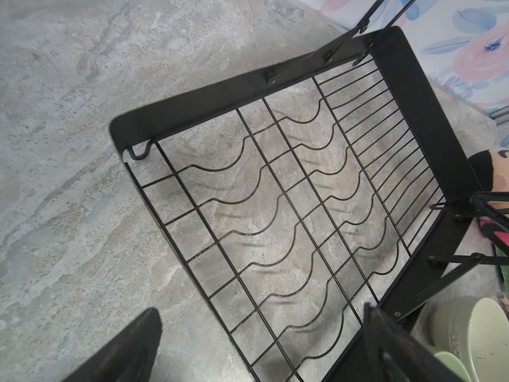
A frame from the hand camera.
Advance the TCP 0.5 meters along its approach direction: would it remain short of the dish rack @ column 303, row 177? nope
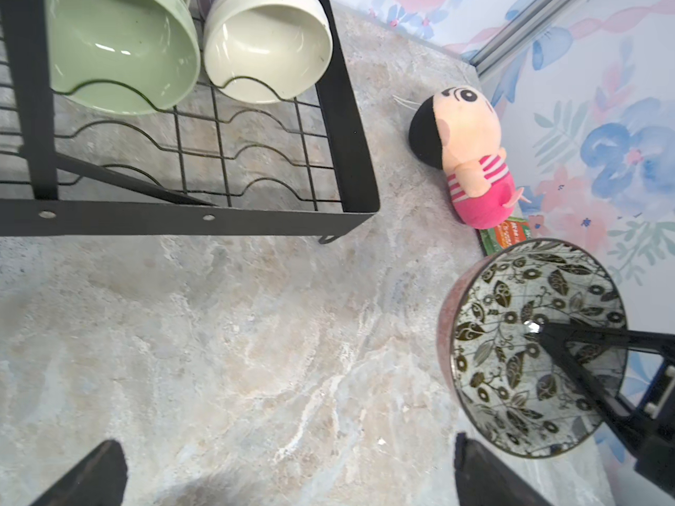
Advance the TCP 0.07 meters along its approach direction: would it remain short of the patterned bowl @ column 542, row 282? yep
